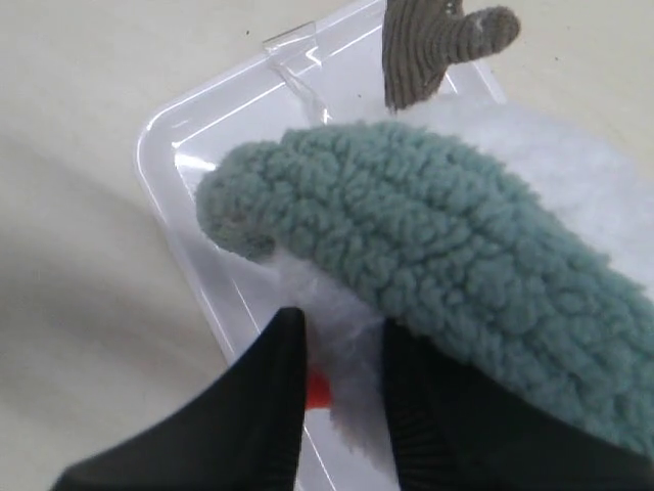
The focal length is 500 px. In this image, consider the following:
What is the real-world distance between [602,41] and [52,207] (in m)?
0.330

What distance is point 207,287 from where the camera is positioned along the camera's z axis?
0.923 ft

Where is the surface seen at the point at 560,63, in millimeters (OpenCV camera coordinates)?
(135, -93, 292)

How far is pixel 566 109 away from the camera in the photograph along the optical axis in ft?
0.948

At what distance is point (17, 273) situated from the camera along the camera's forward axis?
0.948 feet

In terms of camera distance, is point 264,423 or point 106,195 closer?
point 264,423

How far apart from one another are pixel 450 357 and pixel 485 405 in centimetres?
1.7

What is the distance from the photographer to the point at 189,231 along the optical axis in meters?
0.285

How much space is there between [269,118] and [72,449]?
0.701 ft

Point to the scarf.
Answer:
[450, 246]

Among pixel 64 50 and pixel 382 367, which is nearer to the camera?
pixel 382 367

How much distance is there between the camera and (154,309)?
11.24 inches

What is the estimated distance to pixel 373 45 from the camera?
11.61 inches

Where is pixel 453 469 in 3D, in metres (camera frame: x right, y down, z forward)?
(0.015, 0.029, 0.060)

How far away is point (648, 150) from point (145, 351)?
30.3 centimetres

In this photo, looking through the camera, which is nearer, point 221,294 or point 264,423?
point 264,423

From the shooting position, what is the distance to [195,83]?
0.297m

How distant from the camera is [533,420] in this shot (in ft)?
0.222
